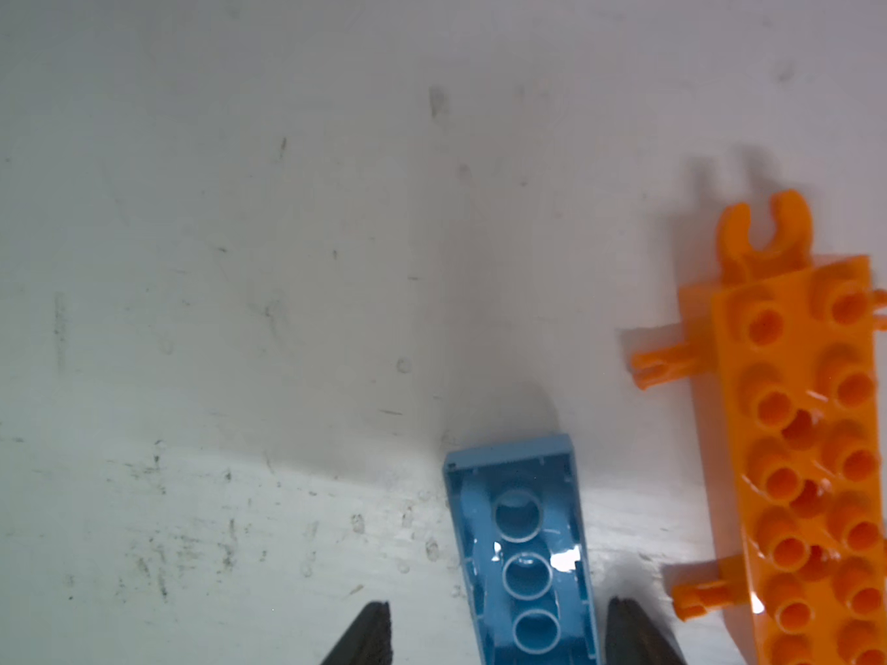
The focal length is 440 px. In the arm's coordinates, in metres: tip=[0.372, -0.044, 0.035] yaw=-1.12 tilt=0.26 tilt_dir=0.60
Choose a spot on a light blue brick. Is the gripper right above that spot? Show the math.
Light blue brick: pixel (522, 563)
Going straight down, the gripper lands at: (503, 570)
Error right in the picture ≈ 0.005 m
Error up in the picture ≈ 0.000 m
Picture right, in the arm's axes = (cos(yaw), sin(yaw)) = (cos(-1.12), sin(-1.12)) = (0.436, -0.900)
Picture up, in the arm's axes = (-sin(yaw), cos(yaw)) = (0.900, 0.436)
Move = error right × picture right + error up × picture up = 0.005 × (0.436, -0.900) + 0.000 × (0.900, 0.436) = (0.002, -0.005) m
Target = tip + move = (0.372, -0.044) + (0.002, -0.005) = (0.374, -0.049) m
Distance to move = √(0.002² + (-0.005)²) = 0.005 m
Lined up (within 0.02 m)? 0.005 < 0.02, so yes
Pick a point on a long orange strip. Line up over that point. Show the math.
Long orange strip: pixel (801, 478)
Going straight down, the gripper lands at: (503, 570)
Error right in the picture ≈ 0.065 m
Error up in the picture ≈ 0.029 m
Picture right, in the arm's axes = (cos(yaw), sin(yaw)) = (cos(-1.12), sin(-1.12)) = (0.436, -0.900)
Picture up, in the arm's axes = (-sin(yaw), cos(yaw)) = (0.900, 0.436)
Move = error right × picture right + error up × picture up = 0.065 × (0.436, -0.900) + 0.029 × (0.900, 0.436) = (0.054, -0.046) m
Target = tip + move = (0.372, -0.044) + (0.054, -0.046) = (0.426, -0.090) m
Distance to move = √(0.054² + (-0.046)²) = 0.071 m
Lined up already (within 0.02 m)? 0.071 ≥ 0.02, so no
